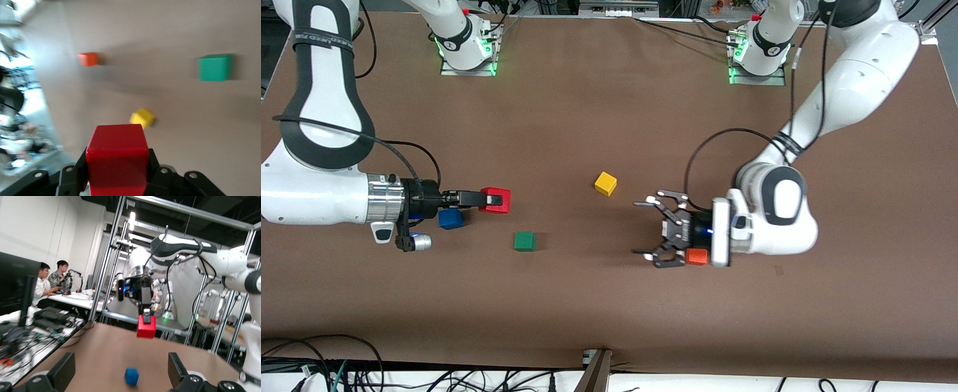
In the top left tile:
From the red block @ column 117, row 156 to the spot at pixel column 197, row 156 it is 0.420 meters.
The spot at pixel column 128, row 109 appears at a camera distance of 0.616 meters.
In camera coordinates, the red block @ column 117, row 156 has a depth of 0.126 meters.
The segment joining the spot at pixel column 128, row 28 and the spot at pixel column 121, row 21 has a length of 0.036 meters.
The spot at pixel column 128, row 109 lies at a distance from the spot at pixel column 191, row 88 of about 0.274 meters.
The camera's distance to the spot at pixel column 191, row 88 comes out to 0.412 meters.
